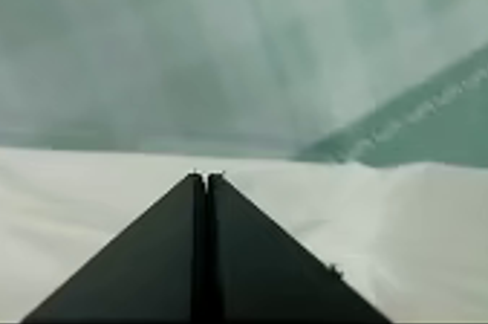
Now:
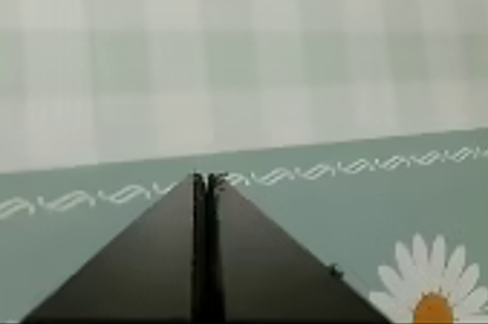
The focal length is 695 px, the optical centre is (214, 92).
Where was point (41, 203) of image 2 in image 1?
out of view
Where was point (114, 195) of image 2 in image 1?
out of view
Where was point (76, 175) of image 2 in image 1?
out of view
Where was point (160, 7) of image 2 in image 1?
out of view
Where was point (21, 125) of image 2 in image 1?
out of view
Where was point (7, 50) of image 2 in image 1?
out of view
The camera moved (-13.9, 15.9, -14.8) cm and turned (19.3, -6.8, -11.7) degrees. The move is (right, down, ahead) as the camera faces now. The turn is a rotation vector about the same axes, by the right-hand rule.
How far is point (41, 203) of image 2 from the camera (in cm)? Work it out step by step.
Same point in image 1: out of view, so can't triangulate
Depth by eye ≈ 38.3 cm
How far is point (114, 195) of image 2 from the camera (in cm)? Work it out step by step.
Same point in image 1: out of view, so can't triangulate
Depth by eye ≈ 40.2 cm
